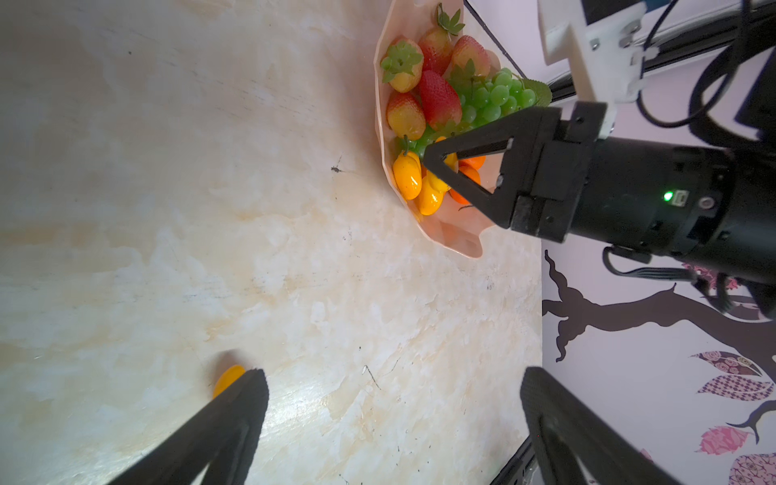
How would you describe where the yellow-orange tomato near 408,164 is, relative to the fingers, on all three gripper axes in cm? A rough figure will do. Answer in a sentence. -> Along the gripper's own axes, the yellow-orange tomato near 408,164 is offset from the fingertips by 2 cm to the right, 3 cm up and 18 cm forward.
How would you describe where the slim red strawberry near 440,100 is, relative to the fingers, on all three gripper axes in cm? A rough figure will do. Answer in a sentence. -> Along the gripper's own axes, the slim red strawberry near 440,100 is offset from the fingertips by 5 cm to the right, 8 cm up and 22 cm forward.
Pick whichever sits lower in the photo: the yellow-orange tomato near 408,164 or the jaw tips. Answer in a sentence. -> The jaw tips are lower in the photo.
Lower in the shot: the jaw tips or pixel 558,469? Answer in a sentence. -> In the shot, pixel 558,469 appears lower than the jaw tips.
